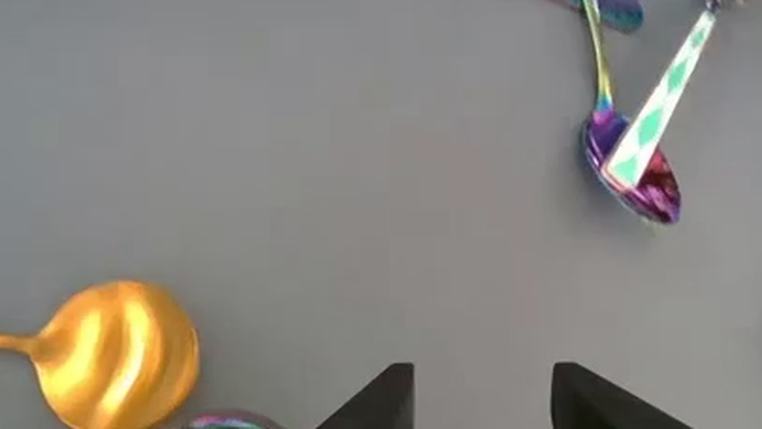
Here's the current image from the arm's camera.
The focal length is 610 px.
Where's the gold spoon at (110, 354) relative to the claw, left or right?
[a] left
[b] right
a
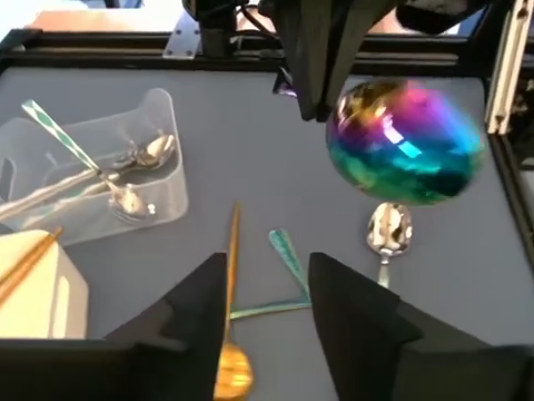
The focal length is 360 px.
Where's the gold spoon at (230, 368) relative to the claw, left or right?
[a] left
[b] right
a
